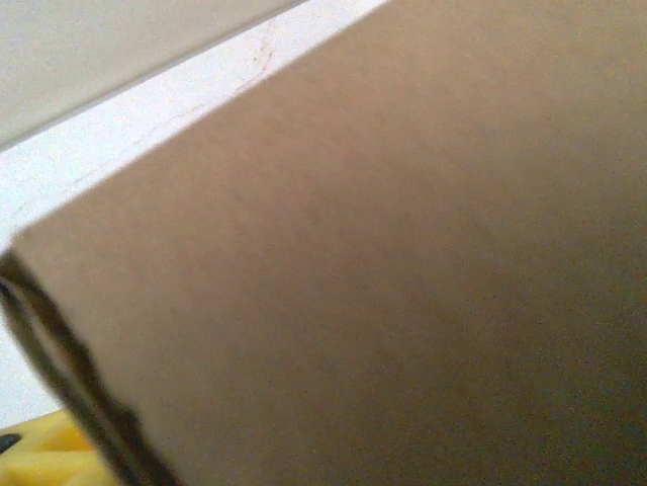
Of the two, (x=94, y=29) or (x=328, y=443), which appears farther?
(x=94, y=29)

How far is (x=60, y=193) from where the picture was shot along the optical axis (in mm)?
271

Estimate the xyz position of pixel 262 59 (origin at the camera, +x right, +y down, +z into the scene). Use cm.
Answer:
(-5.3, -15.7, 33.9)

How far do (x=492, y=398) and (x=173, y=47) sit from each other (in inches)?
16.12

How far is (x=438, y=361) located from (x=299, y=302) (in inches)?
0.76

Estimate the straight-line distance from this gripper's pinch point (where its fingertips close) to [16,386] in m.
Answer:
0.196

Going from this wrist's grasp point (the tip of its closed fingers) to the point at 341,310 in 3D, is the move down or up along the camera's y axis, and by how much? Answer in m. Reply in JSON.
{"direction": "up", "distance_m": 0.026}

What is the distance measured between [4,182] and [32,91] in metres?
0.088

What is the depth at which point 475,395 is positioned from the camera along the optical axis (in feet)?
0.157

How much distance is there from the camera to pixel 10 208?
0.268m

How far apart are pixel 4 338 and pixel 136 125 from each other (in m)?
0.171

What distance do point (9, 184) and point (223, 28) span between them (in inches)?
9.32

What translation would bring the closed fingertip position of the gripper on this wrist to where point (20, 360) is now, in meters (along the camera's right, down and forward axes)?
(-0.163, 0.028, 0.115)

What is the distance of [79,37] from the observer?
316 mm

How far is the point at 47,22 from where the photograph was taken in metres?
0.297

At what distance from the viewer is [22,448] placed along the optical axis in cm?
6.2

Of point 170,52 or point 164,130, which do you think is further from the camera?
point 170,52

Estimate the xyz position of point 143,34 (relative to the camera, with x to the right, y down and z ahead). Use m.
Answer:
(-0.159, -0.182, 0.345)

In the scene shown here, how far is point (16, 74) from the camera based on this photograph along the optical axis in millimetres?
305

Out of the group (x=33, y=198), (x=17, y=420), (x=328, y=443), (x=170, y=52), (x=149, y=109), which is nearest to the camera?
(x=328, y=443)

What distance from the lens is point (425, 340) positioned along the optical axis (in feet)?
0.166

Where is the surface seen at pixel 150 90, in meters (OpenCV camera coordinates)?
(-0.143, -0.125, 0.325)

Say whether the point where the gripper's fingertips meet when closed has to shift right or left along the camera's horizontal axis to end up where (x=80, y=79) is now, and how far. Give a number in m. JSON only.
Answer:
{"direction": "left", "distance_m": 0.209}

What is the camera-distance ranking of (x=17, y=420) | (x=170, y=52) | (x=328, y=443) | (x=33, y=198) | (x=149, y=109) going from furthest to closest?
(x=170, y=52) > (x=149, y=109) > (x=33, y=198) > (x=17, y=420) > (x=328, y=443)

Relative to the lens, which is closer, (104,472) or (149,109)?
(104,472)

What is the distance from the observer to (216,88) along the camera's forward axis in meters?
0.322
